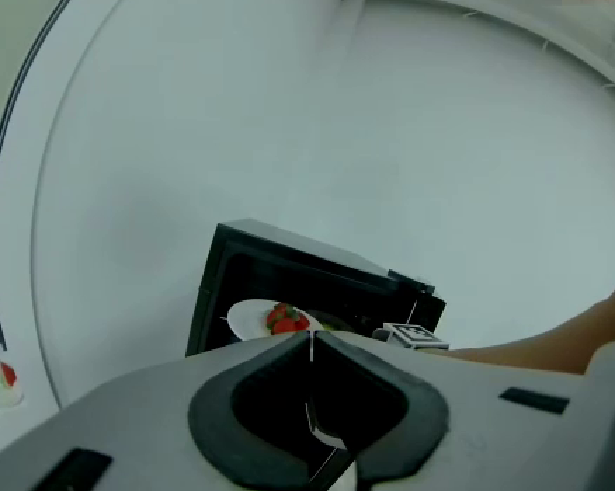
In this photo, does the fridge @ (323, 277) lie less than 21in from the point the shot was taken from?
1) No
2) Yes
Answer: 2) Yes
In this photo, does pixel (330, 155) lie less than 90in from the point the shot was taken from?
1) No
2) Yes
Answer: 2) Yes
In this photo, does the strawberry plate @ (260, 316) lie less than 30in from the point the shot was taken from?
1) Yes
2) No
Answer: 1) Yes
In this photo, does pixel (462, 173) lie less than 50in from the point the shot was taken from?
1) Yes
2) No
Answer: 1) Yes
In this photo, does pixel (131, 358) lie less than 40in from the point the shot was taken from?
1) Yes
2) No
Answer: 1) Yes
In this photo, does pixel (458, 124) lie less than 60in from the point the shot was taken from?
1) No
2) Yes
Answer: 2) Yes
